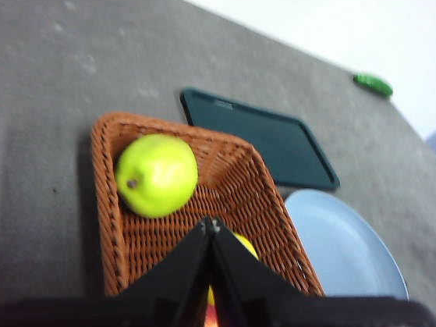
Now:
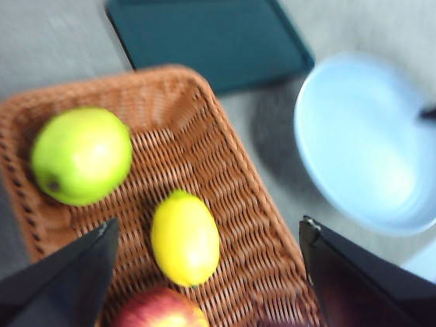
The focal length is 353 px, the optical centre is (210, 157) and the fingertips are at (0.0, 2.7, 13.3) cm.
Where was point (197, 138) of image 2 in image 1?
[243, 201]
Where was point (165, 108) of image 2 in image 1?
[220, 167]
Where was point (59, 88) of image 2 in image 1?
[150, 120]
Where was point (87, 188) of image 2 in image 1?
[159, 194]
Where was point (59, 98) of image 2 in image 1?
[147, 126]
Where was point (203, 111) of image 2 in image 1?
[253, 176]
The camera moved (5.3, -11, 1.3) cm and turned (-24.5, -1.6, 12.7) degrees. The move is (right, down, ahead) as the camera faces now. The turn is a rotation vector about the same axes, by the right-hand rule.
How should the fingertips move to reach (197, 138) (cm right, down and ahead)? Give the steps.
In image 1: (243, 201)
Lens distortion: small
Without the rotation = (243, 201) rotated by (24.5, 1.6, -12.7) degrees = (247, 37)
Shift in y = 37 - 138 = -101 px
Pixels from centre = 37 - 157 = -120 px
Depth = (focal length * move down - pixels from centre * move ahead) / shift = (353 * (-11) - (-120) * 1.3) / (-101) = (-3883 - (-156)) / (-101) = -3727 / (-101) = 36.9 cm
Right of the camera = (x - centre x) * depth / focal length = (197 - 210) * 36.9 / 353 = -1.4 cm
Down from the camera = (y - centre y) * depth / focal length = (138 - 157) * 36.9 / 353 = -2.0 cm
From the fingertips = (right, down, depth) - fingertips = (-1.4, -2.0, 36.9) - (0.0, 2.7, 13.3) = (-1.4, -4.7, 23.6) cm
Between the fingers? no
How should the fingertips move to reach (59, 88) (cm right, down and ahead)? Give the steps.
In image 1: (150, 120)
Lens distortion: small
Without the rotation = (150, 120) rotated by (24.5, 1.6, -12.7) degrees = (126, -32)
Shift in y = -32 - 88 = -120 px
Pixels from centre = -32 - 157 = -189 px
Depth = (focal length * move down - pixels from centre * move ahead) / shift = (353 * (-11) - (-189) * 1.3) / (-120) = (-3883 - (-245.7)) / (-120) = -3637.3 / (-120) = 30.3 cm
Right of the camera: about -12.8 cm
Down from the camera: about -5.8 cm
From the fingertips = (right, down, depth) - fingertips = (-12.8, -5.8, 30.3) - (0.0, 2.7, 13.3) = (-12.8, -8.5, 17.0) cm
Between the fingers? no
